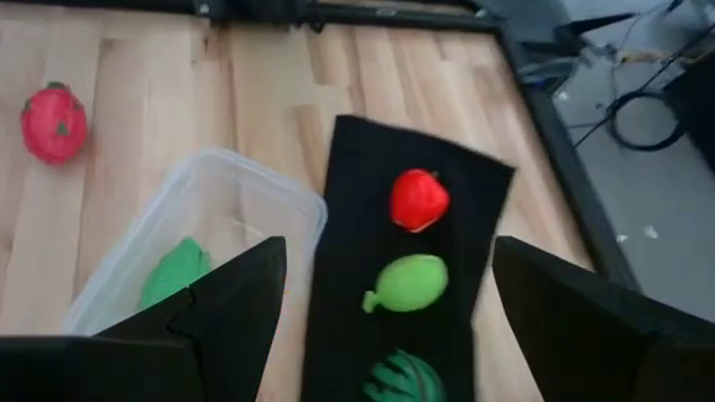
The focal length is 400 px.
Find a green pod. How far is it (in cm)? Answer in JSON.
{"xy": [415, 278], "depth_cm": 36.0}
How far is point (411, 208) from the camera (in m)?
0.40
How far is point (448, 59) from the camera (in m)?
0.56
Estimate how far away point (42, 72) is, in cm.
39.8
